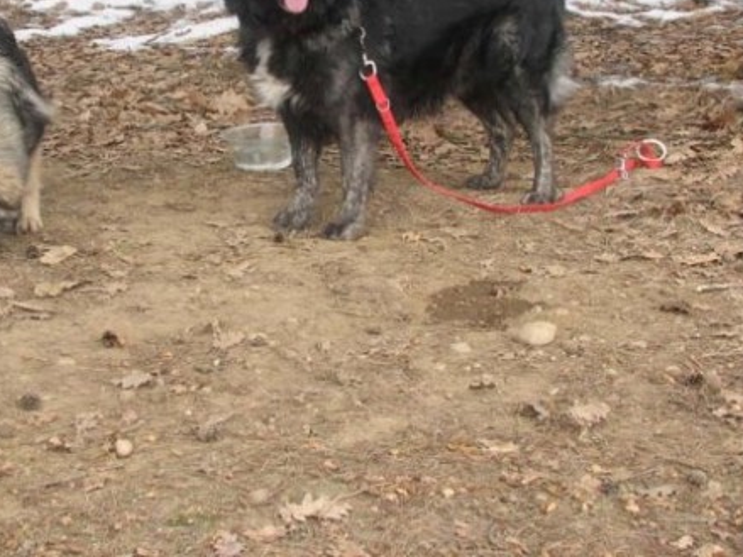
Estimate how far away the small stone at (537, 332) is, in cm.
436.7
